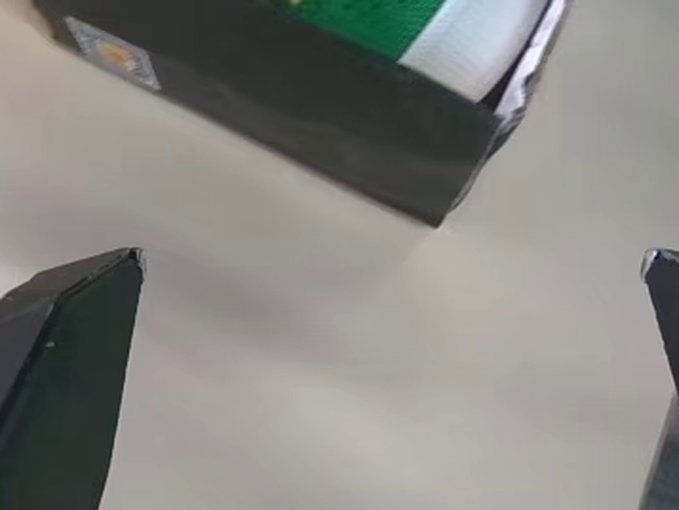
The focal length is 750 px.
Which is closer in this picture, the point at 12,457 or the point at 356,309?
the point at 12,457

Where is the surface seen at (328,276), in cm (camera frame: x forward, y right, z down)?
(19.1, -0.3, 0.5)

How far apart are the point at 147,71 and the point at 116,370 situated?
0.113m

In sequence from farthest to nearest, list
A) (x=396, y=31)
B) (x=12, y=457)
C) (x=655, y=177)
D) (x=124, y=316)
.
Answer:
(x=655, y=177) → (x=396, y=31) → (x=124, y=316) → (x=12, y=457)

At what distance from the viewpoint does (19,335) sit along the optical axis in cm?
7.3

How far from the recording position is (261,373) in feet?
0.604

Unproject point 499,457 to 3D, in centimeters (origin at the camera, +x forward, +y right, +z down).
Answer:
(18.4, 3.9, 5.0)

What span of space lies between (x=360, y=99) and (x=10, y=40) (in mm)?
103

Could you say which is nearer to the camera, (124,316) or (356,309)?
(124,316)

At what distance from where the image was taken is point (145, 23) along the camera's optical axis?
0.537 ft

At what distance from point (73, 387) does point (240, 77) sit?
10.6cm

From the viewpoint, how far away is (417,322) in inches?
7.48

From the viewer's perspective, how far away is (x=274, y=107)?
6.88 inches

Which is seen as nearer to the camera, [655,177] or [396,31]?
[396,31]

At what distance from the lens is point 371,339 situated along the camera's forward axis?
0.618 ft

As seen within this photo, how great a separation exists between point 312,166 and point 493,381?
7.1 centimetres

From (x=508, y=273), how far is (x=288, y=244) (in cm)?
5.7

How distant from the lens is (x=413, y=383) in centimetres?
18.7

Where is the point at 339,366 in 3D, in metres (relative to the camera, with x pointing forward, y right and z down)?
(0.186, 0.000, 0.027)

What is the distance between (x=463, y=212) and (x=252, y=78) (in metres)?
0.066

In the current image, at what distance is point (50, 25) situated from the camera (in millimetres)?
191

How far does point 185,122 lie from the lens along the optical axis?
0.196 meters

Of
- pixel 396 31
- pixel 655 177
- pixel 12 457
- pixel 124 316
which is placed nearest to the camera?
pixel 12 457
